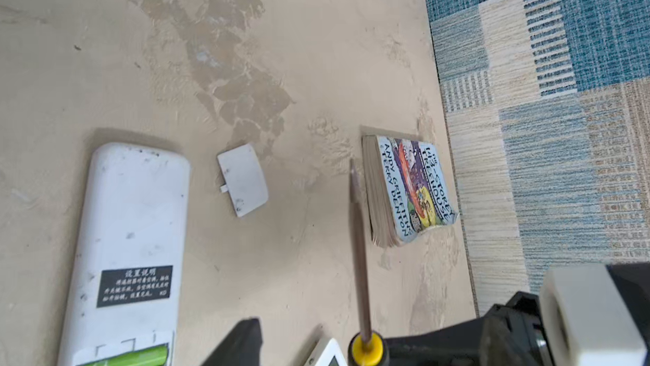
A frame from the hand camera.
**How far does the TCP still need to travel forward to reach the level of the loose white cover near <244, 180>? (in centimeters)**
17.6

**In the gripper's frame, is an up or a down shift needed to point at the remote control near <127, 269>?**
down

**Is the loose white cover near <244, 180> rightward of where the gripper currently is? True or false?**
False

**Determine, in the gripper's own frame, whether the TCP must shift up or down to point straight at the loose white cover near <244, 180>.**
down

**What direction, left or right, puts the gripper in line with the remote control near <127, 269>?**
left

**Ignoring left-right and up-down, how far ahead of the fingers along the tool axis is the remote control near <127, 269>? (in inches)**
3.3

